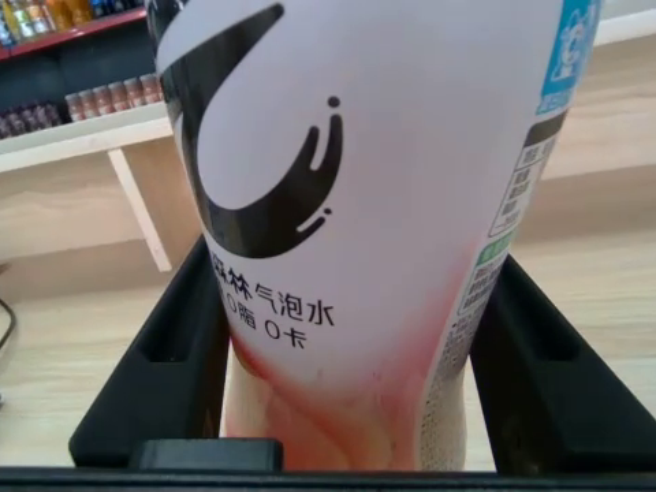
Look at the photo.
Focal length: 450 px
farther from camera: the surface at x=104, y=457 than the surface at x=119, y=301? No.
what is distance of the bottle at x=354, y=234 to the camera It's about 6 cm away.
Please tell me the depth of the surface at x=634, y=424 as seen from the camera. The depth is 7 cm.
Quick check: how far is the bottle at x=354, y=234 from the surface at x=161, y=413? ~4 cm
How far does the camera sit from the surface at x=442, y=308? Somewhere near 7 cm.
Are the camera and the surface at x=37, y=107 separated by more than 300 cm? No.
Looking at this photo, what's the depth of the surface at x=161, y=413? Depth: 7 cm.
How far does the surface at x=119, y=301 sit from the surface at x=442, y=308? Around 48 cm.
